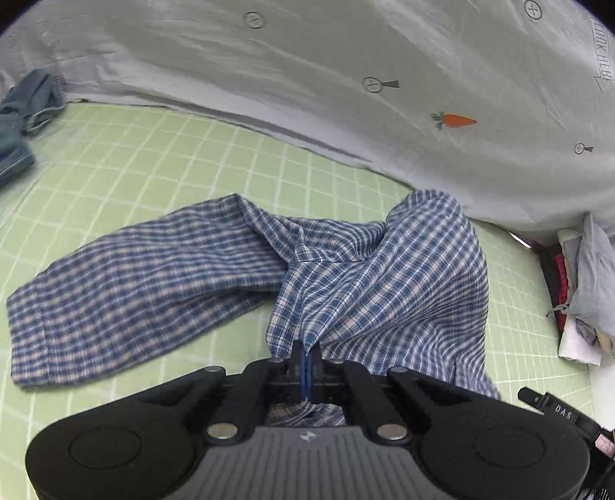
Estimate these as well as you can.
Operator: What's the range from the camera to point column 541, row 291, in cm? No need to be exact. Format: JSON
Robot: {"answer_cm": 50}
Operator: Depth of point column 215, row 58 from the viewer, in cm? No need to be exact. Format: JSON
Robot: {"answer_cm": 31}
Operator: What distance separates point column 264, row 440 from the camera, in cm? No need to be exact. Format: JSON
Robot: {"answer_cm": 6}
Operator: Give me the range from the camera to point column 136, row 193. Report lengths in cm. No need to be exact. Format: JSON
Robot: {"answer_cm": 26}
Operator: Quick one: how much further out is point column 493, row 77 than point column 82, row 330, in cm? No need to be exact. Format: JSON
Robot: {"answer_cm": 8}
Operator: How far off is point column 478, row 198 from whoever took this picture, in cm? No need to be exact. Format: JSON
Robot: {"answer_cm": 45}
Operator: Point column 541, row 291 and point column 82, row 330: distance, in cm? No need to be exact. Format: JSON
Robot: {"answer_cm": 80}
